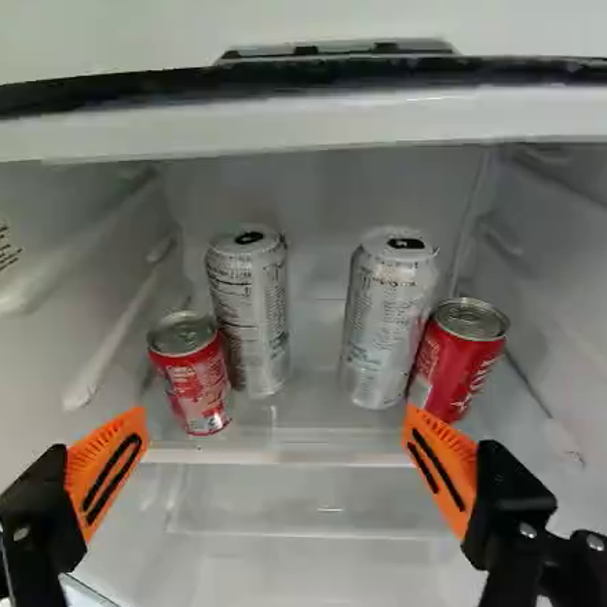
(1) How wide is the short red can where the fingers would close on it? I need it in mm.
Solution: about 49 millimetres
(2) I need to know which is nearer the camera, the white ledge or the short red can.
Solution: the white ledge
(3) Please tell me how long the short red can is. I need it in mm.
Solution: about 112 millimetres
